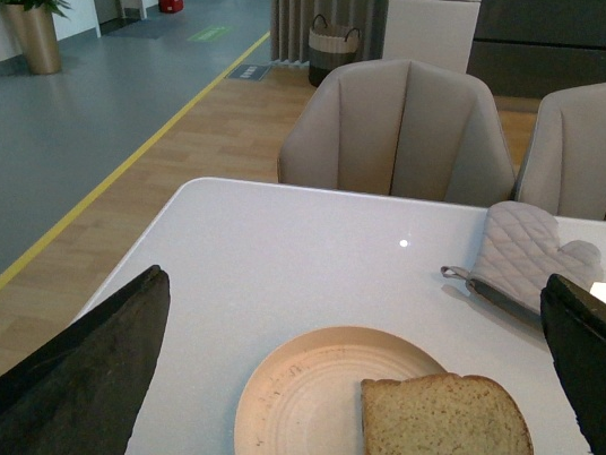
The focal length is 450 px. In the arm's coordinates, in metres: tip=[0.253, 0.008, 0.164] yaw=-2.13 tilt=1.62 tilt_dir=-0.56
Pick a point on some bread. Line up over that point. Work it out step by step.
Bread: at (447, 414)
Going straight down, the gripper lands: below the image
Gap right in the image: about 0.123 m
Gap up in the image: about 0.183 m
Image right, in the arm's axes = (cos(yaw), sin(yaw)) = (cos(-2.13), sin(-2.13)) = (-0.531, -0.848)
Image up, in the arm's axes = (-sin(yaw), cos(yaw)) = (0.848, -0.531)
Move = gap right * image right + gap up * image up = 0.123 * (-0.531, -0.848) + 0.183 * (0.848, -0.531) = (0.090, -0.201) m
New position = tip + move = (0.253, 0.008) + (0.090, -0.201) = (0.343, -0.193) m
Distance to move = sqrt(0.090^2 + (-0.201)^2) = 0.220 m
Lined up before moving (within 0.02 m)? 0.220 >= 0.02, so no
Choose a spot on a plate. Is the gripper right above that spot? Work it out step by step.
Plate: at (291, 388)
Going straight down, the gripper lands: below the image
Gap right in the image: about -0.018 m
Gap up in the image: about 0.233 m
Image right, in the arm's axes = (cos(yaw), sin(yaw)) = (cos(-2.13), sin(-2.13)) = (-0.531, -0.848)
Image up, in the arm's axes = (-sin(yaw), cos(yaw)) = (0.848, -0.531)
Move = gap right * image right + gap up * image up = -0.018 * (-0.531, -0.848) + 0.233 * (0.848, -0.531) = (0.207, -0.108) m
New position = tip + move = (0.253, 0.008) + (0.207, -0.108) = (0.460, -0.100) m
Distance to move = sqrt(0.207^2 + (-0.108)^2) = 0.233 m
Lined up (within 0.02 m)? 0.233 >= 0.02, so no
